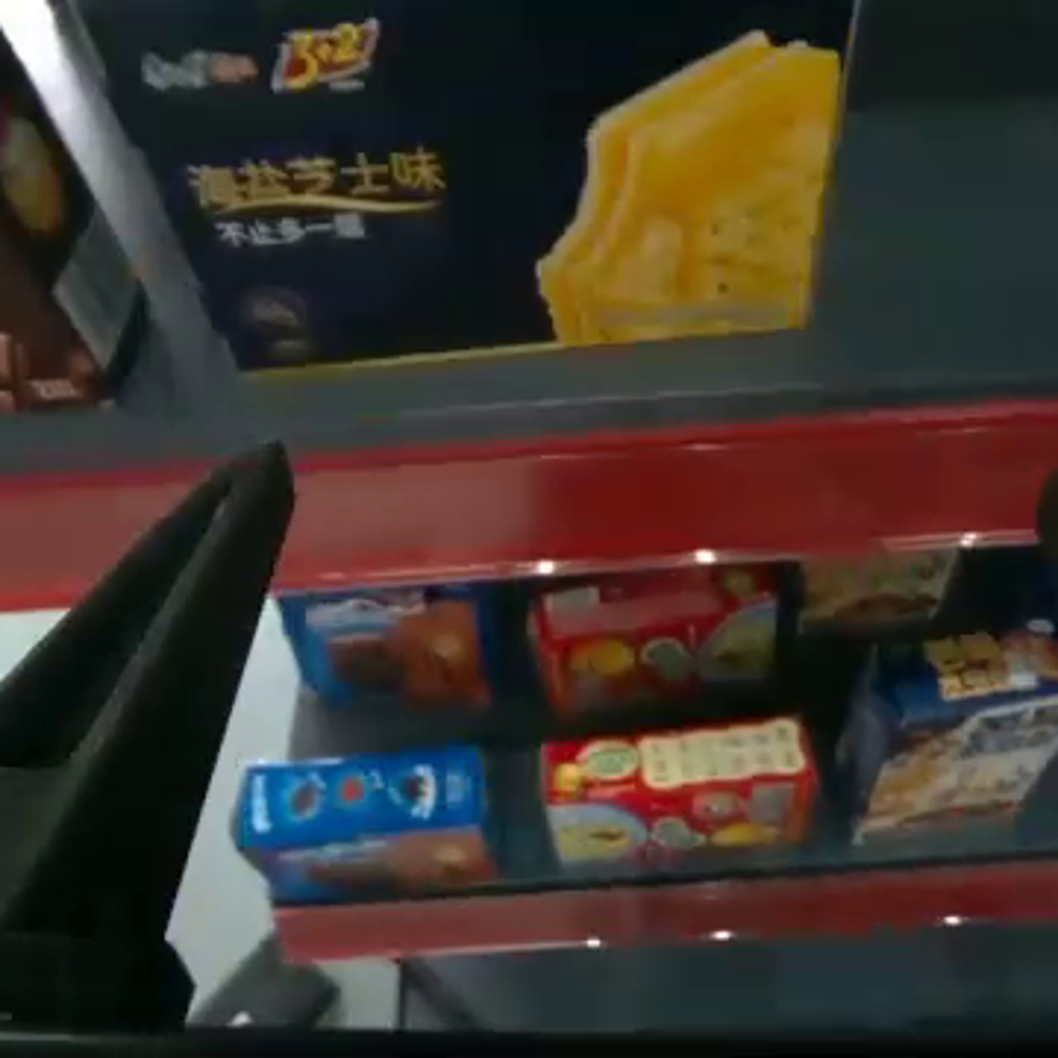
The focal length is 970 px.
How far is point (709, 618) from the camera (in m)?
0.487
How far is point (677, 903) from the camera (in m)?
0.506
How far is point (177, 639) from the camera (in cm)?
9.4
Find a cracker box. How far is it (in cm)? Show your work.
Pixel: (662, 794)
Endpoints: (548, 808), (814, 779)
Size in the image = sqrt((814 - 548)^2 + (808 - 779)^2) = 268 px
Actual size: about 13.2 cm
Depth = focal length * actual size / size in the image = 970 * 13.2 / 268 = 47.8 cm
